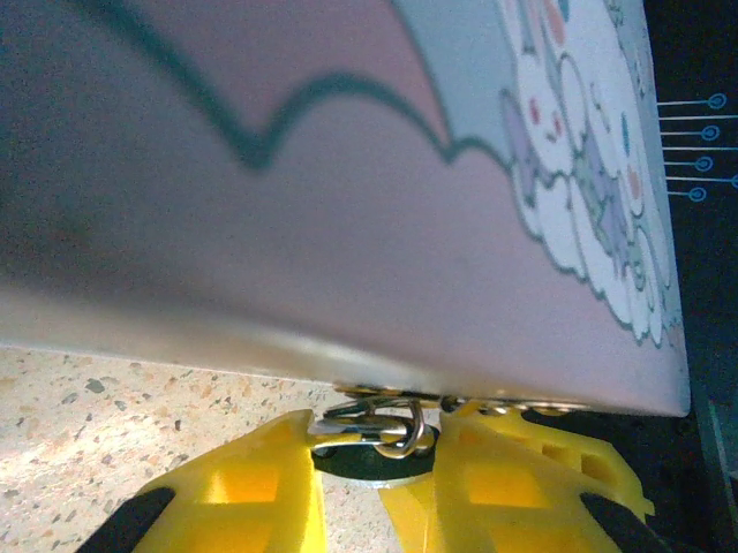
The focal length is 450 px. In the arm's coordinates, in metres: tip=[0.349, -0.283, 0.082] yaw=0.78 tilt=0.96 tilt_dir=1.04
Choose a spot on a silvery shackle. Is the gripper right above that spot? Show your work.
Silvery shackle: at (392, 429)
Where the gripper would land: (375, 440)
Error right in the picture: about -0.005 m (measured in the arm's xy plane; from this camera angle, the point appears right of the landing spot)
Error up in the picture: about 0.008 m
Picture right, in the arm's axes = (cos(yaw), sin(yaw)) = (cos(0.78), sin(0.78)) = (0.711, 0.703)
Picture up, in the arm's axes = (-sin(yaw), cos(yaw)) = (-0.703, 0.711)
Move = error right * picture right + error up * picture up = -0.005 * (0.711, 0.703) + 0.008 * (-0.703, 0.711) = (-0.009, 0.002) m
New position = tip + move = (0.349, -0.283) + (-0.009, 0.002) = (0.340, -0.281) m
Distance to move = sqrt((-0.009)^2 + 0.002^2) = 0.009 m
Lined up (within 0.02 m)? 0.009 < 0.02, so yes
